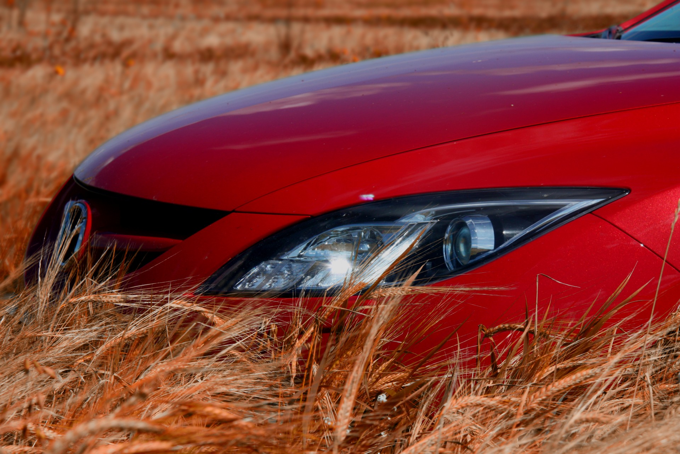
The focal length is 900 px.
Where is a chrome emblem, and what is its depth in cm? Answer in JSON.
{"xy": [73, 231], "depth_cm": 146.0}
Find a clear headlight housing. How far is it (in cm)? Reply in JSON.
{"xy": [402, 239], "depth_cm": 124.0}
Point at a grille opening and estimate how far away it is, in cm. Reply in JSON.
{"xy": [121, 226], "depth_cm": 139.7}
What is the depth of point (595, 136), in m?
1.257
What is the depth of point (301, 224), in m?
1.248
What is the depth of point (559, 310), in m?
1.222
